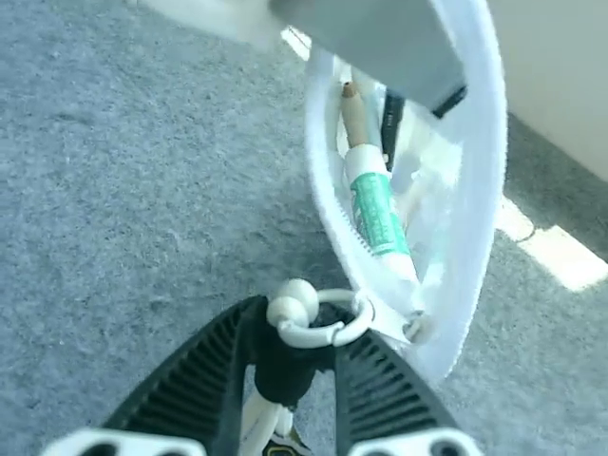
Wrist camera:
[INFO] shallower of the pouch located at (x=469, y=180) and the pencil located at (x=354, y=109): The pouch.
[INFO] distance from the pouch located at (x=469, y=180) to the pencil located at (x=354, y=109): 6 cm.
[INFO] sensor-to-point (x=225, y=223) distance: 30 cm.
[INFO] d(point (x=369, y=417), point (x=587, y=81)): 43 cm.
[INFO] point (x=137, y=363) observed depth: 24 cm.
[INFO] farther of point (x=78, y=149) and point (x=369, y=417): Point (x=78, y=149).
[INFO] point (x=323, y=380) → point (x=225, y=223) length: 12 cm.
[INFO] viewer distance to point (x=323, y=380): 26 cm.
